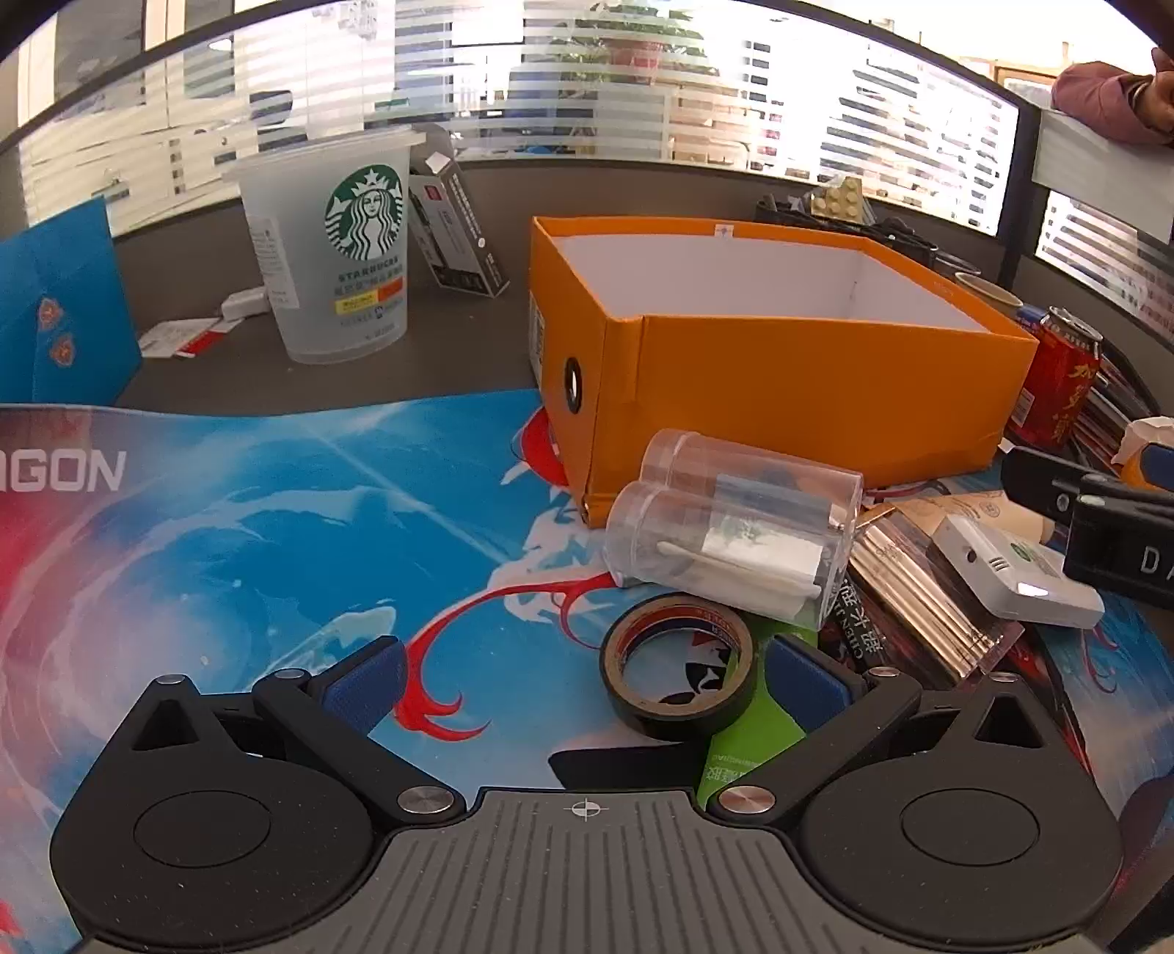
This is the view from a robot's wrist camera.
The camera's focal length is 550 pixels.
Operator: Suppose two grippers wait at opposite side edges of the image. Which one, right or left, has the longer reach to the orange box at x=817, y=346?
a) right
b) left
Robot: b) left
Operator: Swinging the camera right or left would put the orange box at x=817, y=346 closer to the centre of view. Which is it?
a) left
b) right
Robot: b) right
